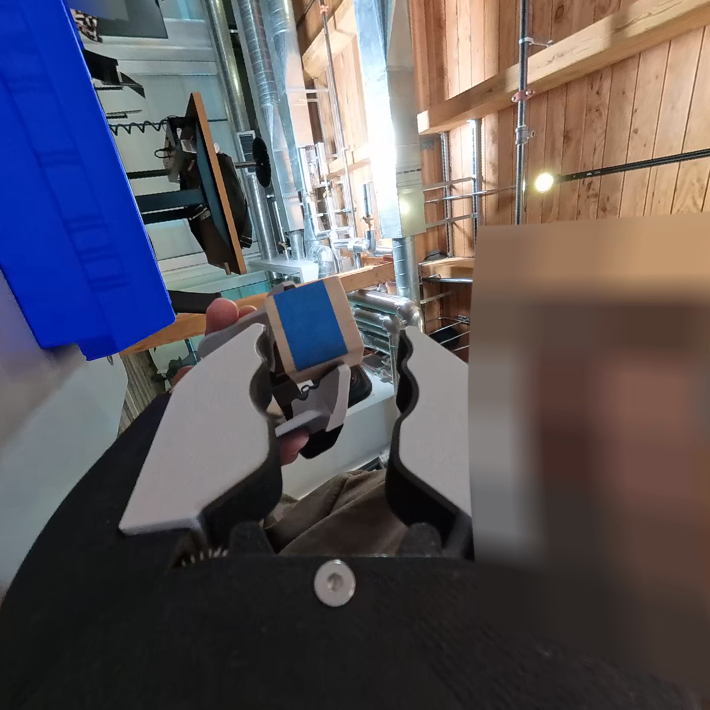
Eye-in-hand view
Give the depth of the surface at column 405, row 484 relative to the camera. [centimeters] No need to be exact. ~7 centimeters
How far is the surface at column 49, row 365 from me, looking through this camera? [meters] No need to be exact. ~0.27 meters
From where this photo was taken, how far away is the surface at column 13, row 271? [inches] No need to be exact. ~10 inches
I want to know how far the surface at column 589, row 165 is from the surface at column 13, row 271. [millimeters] ~2968 millimeters
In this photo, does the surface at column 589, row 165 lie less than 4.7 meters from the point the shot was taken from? yes
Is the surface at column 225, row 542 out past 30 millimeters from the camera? yes
